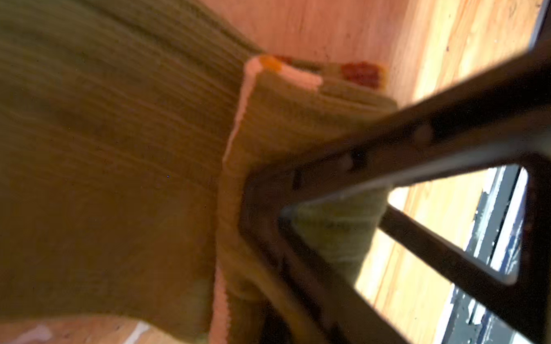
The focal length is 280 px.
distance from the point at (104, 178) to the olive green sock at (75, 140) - 0.01 m
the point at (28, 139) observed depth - 0.07 m
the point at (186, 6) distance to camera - 0.08 m
